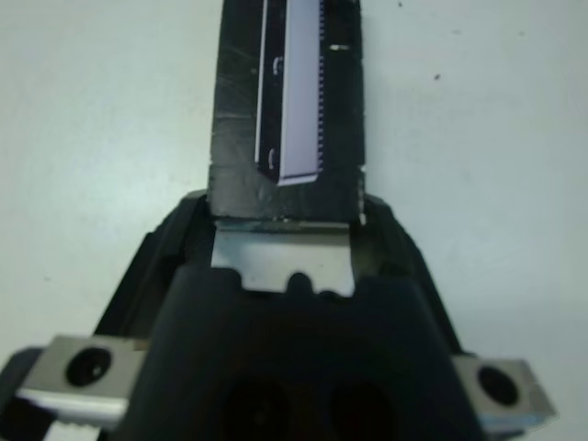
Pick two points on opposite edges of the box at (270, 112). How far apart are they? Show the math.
True size ≈ 5.5 cm
Opposite edges: (213, 112), (363, 112)
Apparent size = 363 - 213 = 150 px
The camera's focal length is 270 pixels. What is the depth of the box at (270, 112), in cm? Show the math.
Distance from the camera = focal length * true size / apparent size = 270 * 5.5 / 150 = 9.9 cm
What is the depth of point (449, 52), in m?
0.13
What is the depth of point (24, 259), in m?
0.12
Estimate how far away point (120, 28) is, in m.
0.13
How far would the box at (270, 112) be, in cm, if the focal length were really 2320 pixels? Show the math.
Distance from the camera = focal length * true size / apparent size = 2320 * 5.5 / 150 = 85.1 cm
